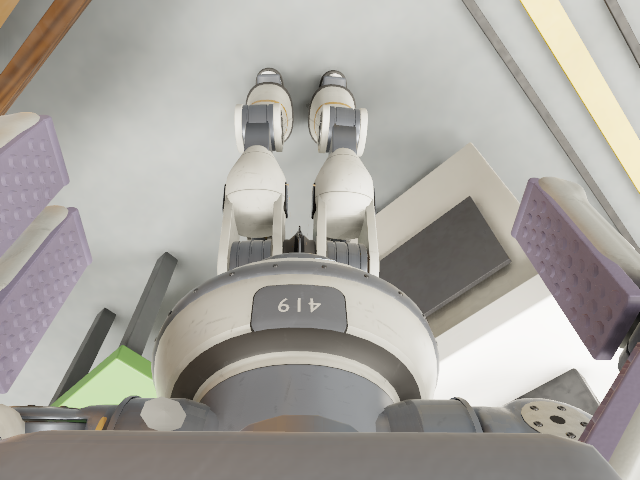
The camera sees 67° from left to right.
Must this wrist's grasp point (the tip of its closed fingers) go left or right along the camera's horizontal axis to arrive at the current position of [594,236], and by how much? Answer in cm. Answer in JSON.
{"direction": "right", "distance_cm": 6.5}

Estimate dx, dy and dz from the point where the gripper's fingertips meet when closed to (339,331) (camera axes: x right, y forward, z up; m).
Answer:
(0.023, 0.323, -0.097)

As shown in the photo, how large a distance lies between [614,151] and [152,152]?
1.336 m

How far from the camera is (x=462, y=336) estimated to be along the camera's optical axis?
0.829 meters

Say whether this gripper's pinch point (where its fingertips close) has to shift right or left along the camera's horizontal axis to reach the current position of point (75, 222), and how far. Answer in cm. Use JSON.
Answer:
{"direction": "left", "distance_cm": 6.1}

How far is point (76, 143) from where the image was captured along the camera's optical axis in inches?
53.78

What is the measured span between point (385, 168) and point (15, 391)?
167.3 cm

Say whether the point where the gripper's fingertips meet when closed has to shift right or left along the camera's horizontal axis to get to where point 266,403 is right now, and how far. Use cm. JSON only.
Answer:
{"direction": "left", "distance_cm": 3.8}

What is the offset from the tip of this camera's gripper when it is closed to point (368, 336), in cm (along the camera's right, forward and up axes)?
(5.2, 33.3, -10.4)

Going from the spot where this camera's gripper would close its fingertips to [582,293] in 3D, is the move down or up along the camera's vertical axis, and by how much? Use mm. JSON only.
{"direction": "down", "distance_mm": 23}

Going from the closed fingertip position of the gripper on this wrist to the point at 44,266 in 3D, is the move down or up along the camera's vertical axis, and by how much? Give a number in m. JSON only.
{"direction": "down", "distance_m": 0.017}

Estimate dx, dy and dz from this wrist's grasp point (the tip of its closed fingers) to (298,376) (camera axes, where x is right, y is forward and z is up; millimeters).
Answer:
(-13, 285, -129)

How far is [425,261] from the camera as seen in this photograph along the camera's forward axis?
3.565 feet

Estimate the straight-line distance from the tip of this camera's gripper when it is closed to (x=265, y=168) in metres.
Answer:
0.686

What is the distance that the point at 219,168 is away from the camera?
55.89 inches

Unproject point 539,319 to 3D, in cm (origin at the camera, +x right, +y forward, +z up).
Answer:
(35.3, 77.9, -12.8)

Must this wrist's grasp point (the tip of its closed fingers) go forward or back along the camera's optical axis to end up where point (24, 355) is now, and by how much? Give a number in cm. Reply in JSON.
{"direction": "back", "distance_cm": 2.3}

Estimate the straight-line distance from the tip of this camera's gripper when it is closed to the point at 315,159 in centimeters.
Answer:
130.0

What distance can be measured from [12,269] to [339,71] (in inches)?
49.44

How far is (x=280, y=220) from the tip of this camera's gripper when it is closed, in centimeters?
63.2
